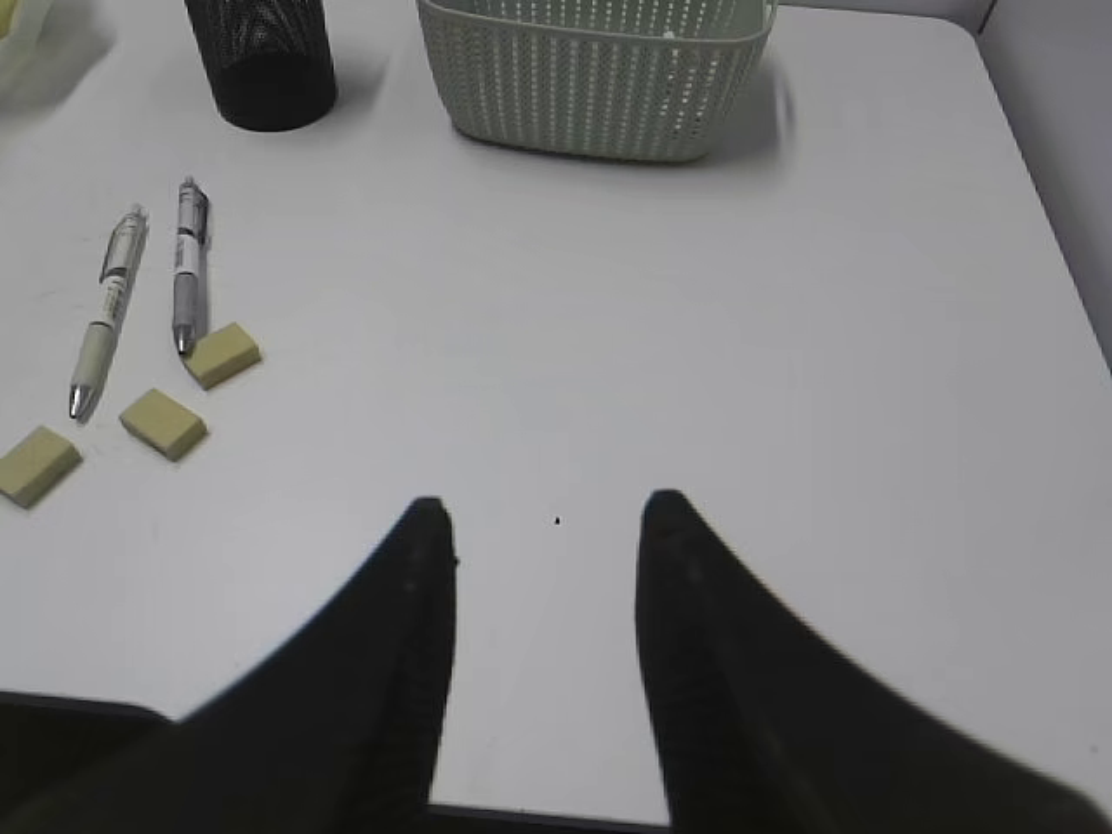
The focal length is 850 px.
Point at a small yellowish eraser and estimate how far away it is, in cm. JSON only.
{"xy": [44, 459], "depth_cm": 36.4}
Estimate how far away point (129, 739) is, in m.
0.31
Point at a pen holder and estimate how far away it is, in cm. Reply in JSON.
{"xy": [264, 47], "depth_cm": 48.8}
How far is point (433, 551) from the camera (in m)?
0.10
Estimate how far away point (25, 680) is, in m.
0.32
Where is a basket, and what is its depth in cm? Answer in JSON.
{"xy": [619, 79], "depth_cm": 46.6}
